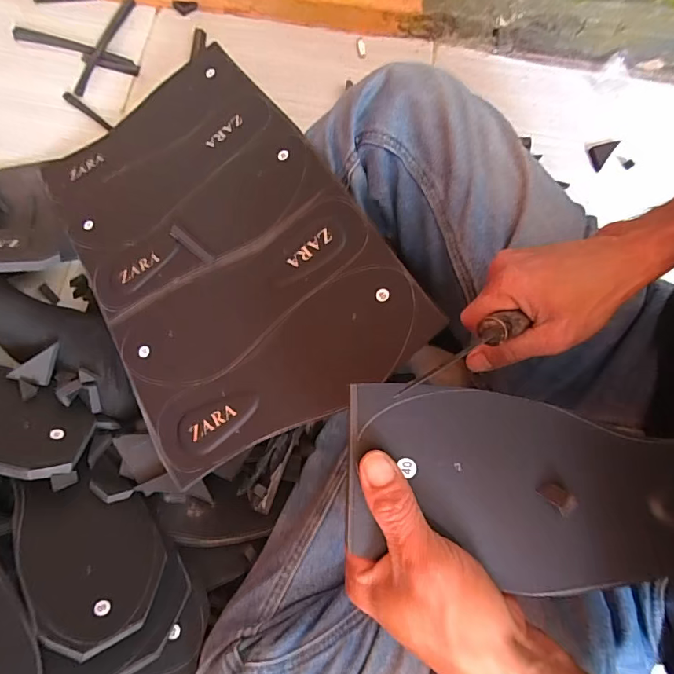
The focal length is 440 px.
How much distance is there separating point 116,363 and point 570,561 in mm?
399

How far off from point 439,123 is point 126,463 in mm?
408

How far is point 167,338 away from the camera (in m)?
0.406

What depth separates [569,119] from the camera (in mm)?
641

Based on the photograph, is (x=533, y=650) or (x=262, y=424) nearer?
(x=533, y=650)

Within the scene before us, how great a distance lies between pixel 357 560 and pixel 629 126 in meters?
0.691

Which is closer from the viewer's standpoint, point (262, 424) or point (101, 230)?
point (262, 424)

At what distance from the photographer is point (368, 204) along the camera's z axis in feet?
1.387

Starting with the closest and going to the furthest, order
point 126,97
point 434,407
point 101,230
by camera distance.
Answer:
point 434,407, point 101,230, point 126,97

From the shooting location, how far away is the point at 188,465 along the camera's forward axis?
0.366 m

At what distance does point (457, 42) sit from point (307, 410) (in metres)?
0.592

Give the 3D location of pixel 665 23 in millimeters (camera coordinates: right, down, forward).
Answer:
(441, -420, 657)

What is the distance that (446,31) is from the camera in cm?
65.9

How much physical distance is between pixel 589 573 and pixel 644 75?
0.730m

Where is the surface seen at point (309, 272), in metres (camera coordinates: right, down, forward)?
(-0.026, -0.056, 0.392)

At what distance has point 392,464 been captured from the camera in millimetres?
221

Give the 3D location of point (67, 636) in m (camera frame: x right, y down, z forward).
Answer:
(-0.187, 0.207, 0.280)

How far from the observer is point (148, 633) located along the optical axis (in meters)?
0.310

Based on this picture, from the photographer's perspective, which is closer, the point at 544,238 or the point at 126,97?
the point at 544,238

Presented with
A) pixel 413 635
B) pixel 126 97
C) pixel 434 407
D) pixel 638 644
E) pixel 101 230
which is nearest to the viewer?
pixel 413 635

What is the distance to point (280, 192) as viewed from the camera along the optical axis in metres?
0.424

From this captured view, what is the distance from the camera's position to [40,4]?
629 mm

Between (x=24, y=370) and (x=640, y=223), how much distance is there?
517 mm
